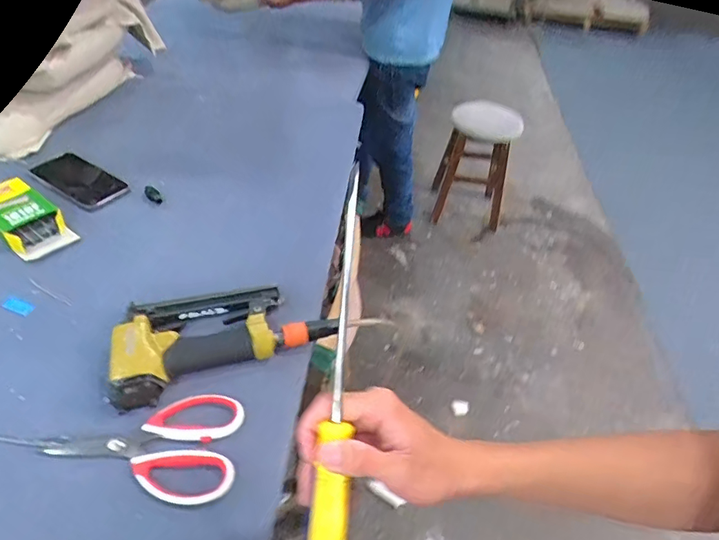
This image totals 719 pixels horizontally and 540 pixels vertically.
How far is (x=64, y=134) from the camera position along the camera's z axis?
92.3cm

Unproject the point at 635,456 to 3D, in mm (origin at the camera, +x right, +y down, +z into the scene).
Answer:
(210, 142, 369)

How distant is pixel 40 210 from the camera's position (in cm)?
68.5

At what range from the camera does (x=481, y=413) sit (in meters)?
1.416

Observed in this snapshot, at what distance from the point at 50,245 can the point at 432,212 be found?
1.996m

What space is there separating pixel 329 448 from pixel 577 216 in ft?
7.075

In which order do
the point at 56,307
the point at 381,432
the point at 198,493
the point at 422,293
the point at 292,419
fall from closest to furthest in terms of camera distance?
the point at 381,432 → the point at 198,493 → the point at 292,419 → the point at 56,307 → the point at 422,293

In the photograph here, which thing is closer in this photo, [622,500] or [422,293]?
[622,500]

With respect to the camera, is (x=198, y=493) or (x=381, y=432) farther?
(x=198, y=493)

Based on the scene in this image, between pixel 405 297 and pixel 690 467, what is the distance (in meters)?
1.367

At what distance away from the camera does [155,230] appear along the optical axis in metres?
0.753

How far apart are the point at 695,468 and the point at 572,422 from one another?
114.1 centimetres

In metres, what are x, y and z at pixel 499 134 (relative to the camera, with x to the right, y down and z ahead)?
(0.574, -0.553, 1.982)

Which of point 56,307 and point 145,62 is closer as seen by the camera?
point 56,307

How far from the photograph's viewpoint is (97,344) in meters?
0.569

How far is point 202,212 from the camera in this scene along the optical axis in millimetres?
776

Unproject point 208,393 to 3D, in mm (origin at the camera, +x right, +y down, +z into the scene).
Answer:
(-161, 132, 519)

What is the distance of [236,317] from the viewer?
0.597 metres

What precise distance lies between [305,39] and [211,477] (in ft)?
4.027

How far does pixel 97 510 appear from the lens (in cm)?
43.3

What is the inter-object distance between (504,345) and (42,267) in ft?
4.184

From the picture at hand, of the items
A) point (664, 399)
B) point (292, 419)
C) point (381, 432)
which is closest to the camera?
point (381, 432)

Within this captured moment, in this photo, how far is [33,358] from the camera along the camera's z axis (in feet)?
1.783
